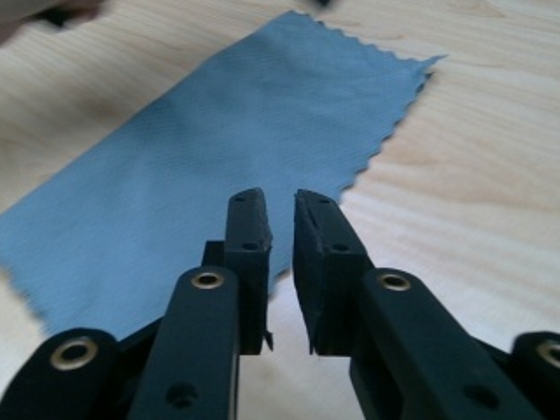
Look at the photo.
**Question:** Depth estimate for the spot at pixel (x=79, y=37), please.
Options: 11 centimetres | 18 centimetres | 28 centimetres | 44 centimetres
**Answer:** 28 centimetres

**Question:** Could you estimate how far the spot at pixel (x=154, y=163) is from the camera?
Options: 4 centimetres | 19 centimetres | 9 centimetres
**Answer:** 19 centimetres

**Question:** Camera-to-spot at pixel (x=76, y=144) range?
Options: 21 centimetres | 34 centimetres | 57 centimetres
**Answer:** 21 centimetres

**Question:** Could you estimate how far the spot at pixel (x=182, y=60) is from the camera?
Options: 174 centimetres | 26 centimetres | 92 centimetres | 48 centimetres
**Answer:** 26 centimetres

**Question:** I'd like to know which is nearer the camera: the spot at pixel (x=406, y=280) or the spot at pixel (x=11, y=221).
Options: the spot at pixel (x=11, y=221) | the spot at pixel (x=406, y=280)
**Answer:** the spot at pixel (x=406, y=280)

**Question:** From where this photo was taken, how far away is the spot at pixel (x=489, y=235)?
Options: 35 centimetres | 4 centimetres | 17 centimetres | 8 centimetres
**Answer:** 17 centimetres

